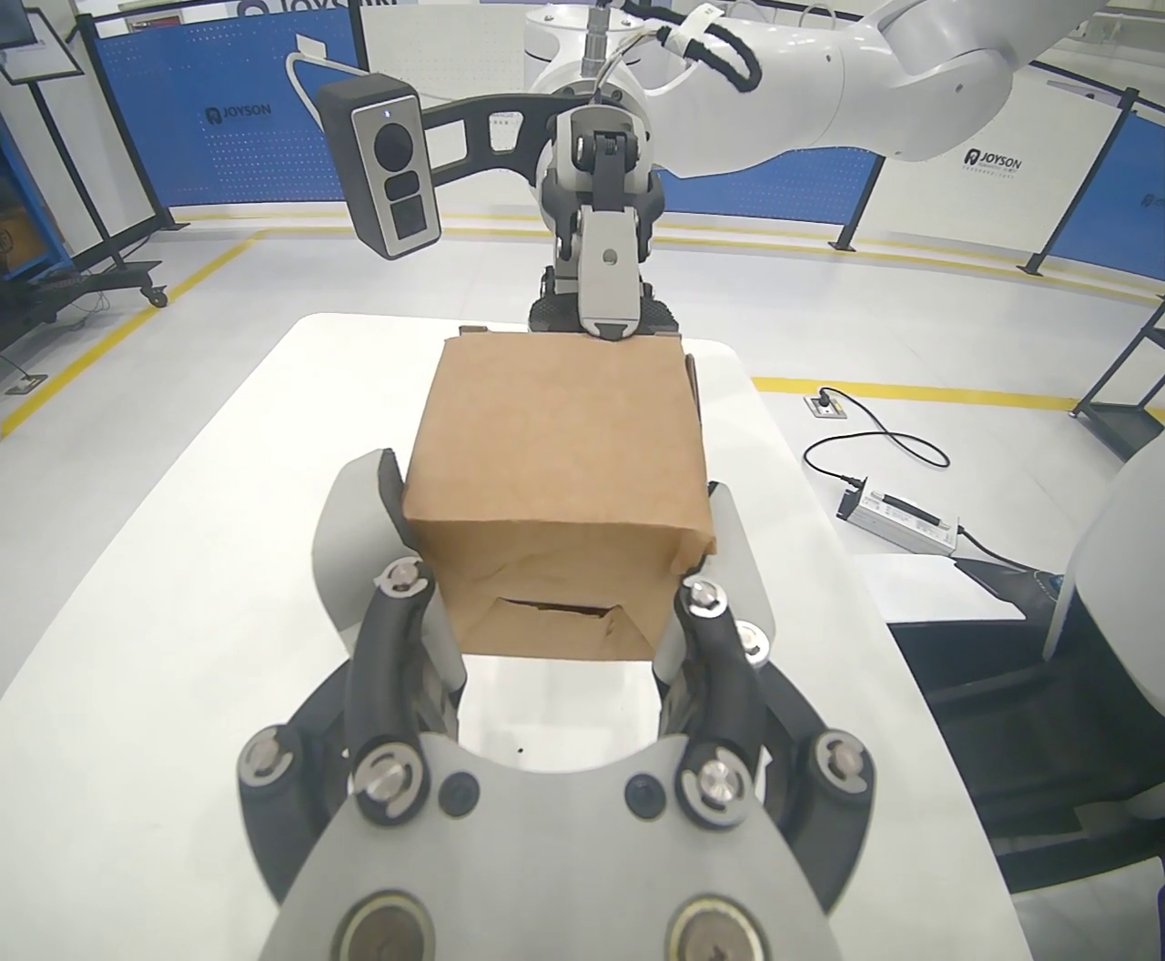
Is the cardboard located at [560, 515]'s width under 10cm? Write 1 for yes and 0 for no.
1

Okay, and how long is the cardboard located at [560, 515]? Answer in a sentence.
The length of the cardboard located at [560, 515] is about 106mm.

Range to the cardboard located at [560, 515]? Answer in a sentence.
The cardboard located at [560, 515] has a depth from the camera of 99mm.

